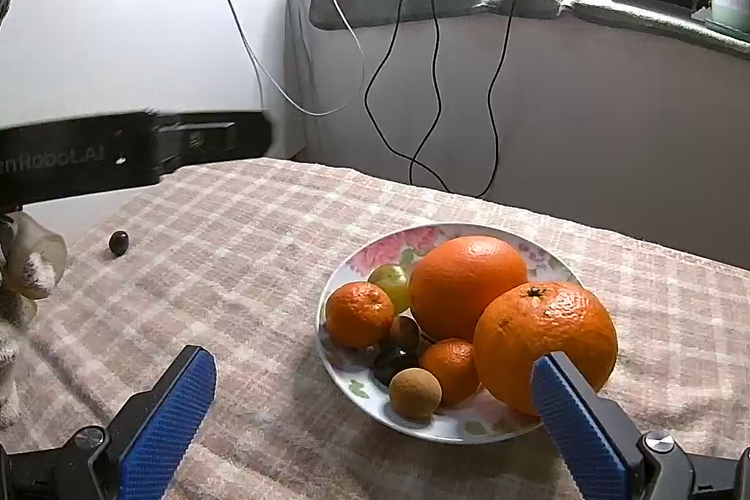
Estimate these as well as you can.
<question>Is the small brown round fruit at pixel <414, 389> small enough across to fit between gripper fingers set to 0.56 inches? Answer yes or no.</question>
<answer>No.</answer>
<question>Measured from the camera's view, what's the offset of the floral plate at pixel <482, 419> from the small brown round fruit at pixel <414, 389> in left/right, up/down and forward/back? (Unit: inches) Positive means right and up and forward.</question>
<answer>[+1.5, -0.8, +0.1]</answer>
